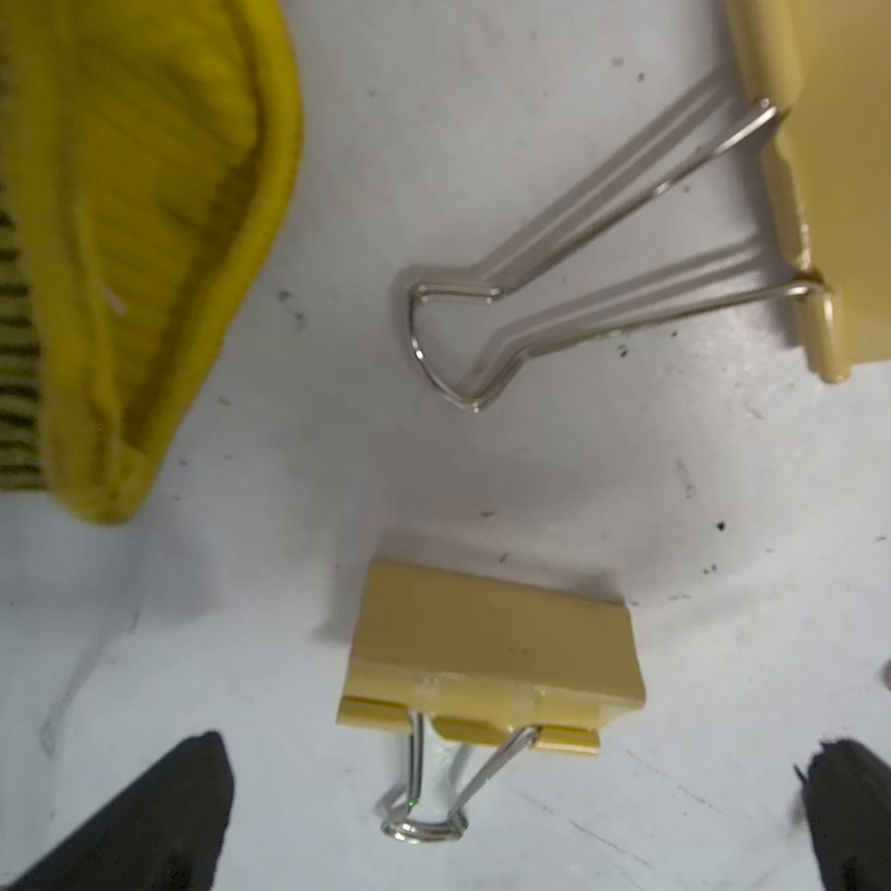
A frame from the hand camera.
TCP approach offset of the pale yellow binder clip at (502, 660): 13 mm
